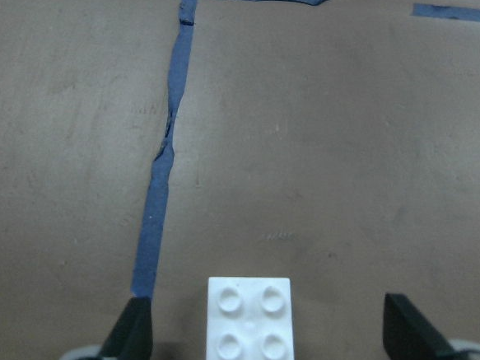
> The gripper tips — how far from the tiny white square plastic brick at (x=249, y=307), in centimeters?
~1.9 centimeters.
